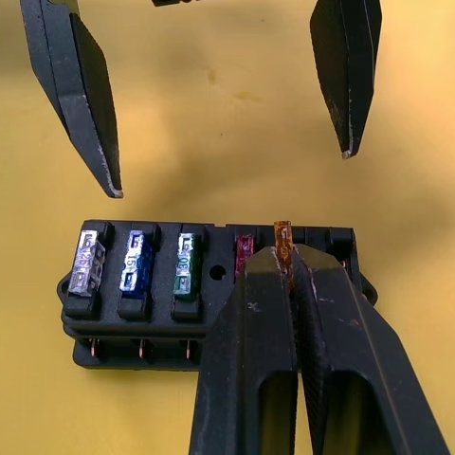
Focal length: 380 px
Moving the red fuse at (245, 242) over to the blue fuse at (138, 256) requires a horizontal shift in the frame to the left.
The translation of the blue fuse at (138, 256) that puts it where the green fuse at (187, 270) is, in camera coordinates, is 16 mm right, 4 mm down and 2 mm back.
